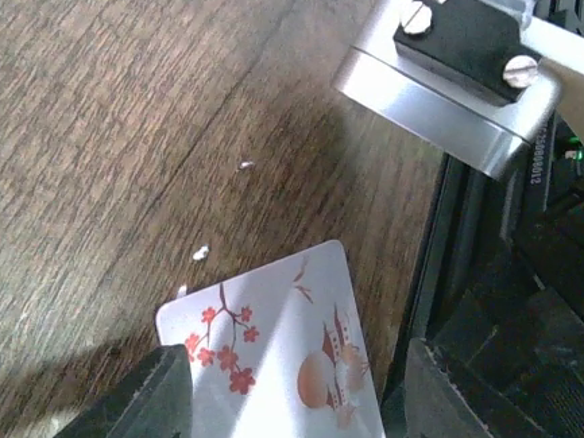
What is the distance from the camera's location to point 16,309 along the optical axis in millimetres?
84

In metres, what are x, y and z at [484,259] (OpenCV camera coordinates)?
(0.068, 0.014, 0.188)

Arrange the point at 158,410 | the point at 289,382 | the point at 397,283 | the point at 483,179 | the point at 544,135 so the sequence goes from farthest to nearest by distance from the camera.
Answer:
the point at 544,135 > the point at 483,179 > the point at 397,283 > the point at 289,382 > the point at 158,410

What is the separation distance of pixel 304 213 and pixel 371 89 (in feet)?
0.137

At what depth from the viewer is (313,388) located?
12.7cm

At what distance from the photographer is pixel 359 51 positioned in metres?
0.098

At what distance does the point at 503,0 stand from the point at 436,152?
91mm

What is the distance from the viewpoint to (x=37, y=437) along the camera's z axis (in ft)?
0.277

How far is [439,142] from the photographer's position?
9.6 centimetres

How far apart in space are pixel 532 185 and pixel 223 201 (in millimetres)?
153

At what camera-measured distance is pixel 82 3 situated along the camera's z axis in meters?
0.095

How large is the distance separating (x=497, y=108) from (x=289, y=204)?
53 mm

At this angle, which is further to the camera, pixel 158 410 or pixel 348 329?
pixel 348 329

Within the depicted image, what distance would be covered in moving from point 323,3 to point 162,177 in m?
0.074

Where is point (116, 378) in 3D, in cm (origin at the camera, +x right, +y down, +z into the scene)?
(-3.1, 2.8, 9.4)

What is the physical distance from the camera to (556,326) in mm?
85

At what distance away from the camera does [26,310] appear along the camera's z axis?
3.33 inches

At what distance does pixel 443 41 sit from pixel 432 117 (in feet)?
0.045

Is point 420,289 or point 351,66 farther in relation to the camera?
point 420,289

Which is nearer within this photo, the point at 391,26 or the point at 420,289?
the point at 391,26

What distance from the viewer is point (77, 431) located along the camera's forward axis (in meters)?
0.065

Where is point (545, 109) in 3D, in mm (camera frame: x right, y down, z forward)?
(45, -20, 93)

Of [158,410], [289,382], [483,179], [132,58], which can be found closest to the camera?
[158,410]
